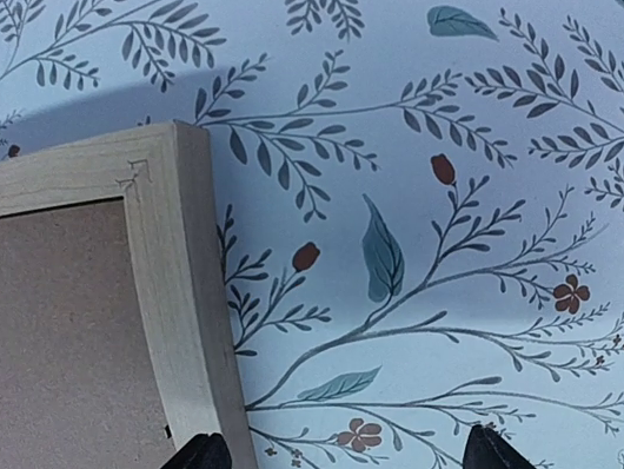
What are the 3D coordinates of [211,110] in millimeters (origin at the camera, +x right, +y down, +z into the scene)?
(-32, -40, 122)

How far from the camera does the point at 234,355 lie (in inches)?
5.12

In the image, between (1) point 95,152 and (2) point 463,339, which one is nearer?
(1) point 95,152

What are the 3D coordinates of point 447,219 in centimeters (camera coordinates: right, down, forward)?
(4.2, -0.5, 11.9)

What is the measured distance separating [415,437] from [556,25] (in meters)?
0.15

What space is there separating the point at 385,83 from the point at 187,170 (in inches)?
2.50

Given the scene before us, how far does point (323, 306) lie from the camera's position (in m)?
0.13

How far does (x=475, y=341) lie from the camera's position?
0.404 ft

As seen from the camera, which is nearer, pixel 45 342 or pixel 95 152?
pixel 95 152

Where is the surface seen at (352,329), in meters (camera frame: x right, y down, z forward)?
(0.013, 0.031, 0.127)

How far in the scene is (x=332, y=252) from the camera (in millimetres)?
124

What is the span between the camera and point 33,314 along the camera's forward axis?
0.12 metres

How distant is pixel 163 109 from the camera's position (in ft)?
0.40

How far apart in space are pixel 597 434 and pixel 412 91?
0.15 meters

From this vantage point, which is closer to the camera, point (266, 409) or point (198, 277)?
point (198, 277)

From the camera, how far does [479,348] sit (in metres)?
0.12

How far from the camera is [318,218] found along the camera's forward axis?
12.3 centimetres

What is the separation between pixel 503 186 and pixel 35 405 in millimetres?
198

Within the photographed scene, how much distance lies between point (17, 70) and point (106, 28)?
0.158 ft

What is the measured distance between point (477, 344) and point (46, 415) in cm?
17.3

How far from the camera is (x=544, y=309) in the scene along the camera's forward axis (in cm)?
11.9
